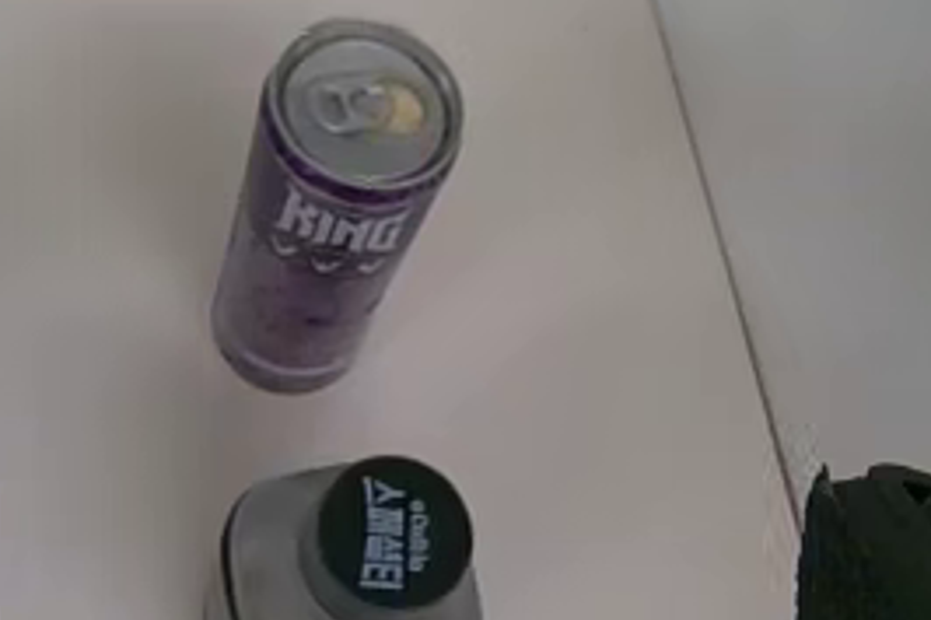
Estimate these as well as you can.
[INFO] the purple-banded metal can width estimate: 52 mm.
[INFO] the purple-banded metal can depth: 379 mm.
